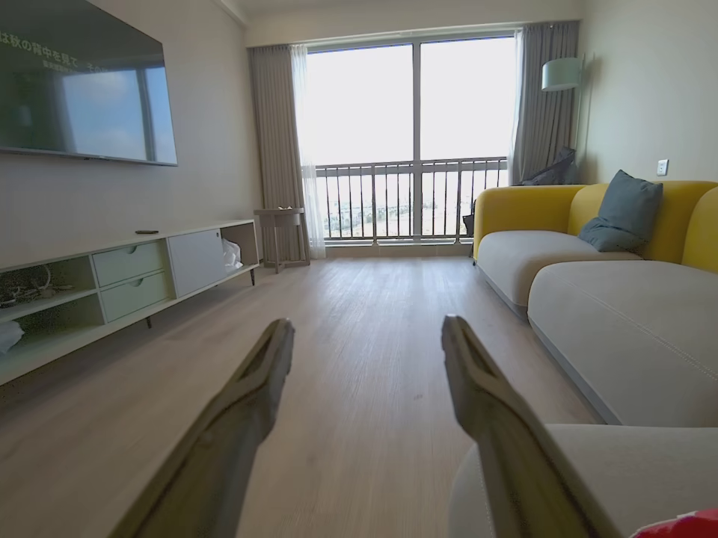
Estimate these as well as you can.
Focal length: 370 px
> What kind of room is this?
A living room
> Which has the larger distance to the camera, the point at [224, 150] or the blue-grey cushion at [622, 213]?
The point at [224, 150] is further away.
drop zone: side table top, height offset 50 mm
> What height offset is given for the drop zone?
The height offset is 50 mm.
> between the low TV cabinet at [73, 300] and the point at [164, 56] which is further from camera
The point at [164, 56] is deeper.
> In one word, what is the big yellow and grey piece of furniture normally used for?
Sitting
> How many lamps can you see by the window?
There is one lamp.
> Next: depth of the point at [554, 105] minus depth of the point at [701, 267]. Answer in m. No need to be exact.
Roughly 2.2 meters farther from the camera.
